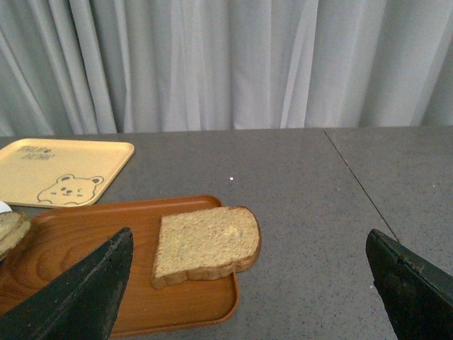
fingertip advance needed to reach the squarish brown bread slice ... 8in
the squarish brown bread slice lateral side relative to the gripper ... left
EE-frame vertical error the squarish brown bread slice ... down by 8in
